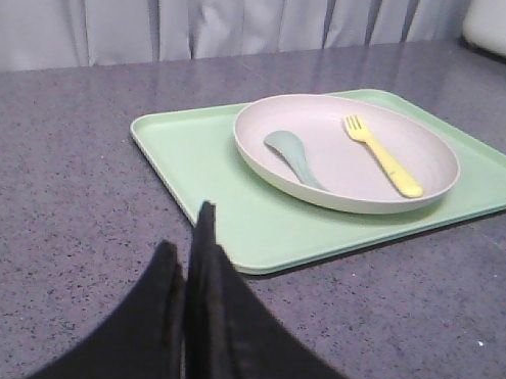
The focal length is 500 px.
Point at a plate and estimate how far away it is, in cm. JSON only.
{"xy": [342, 162], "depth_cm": 52.9}
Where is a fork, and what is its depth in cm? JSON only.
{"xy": [359, 132], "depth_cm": 58.1}
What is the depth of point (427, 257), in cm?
41.4
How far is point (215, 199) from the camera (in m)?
0.457
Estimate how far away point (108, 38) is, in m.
0.723
